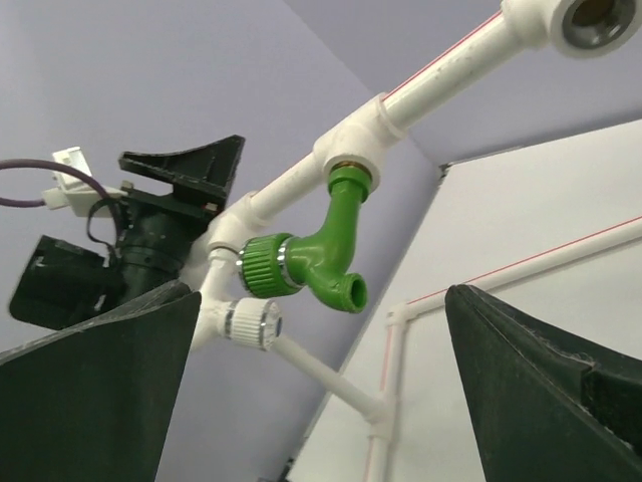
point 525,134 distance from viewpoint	78.5 centimeters
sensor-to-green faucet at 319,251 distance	23.6 centimeters
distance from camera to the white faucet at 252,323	31.2 centimeters
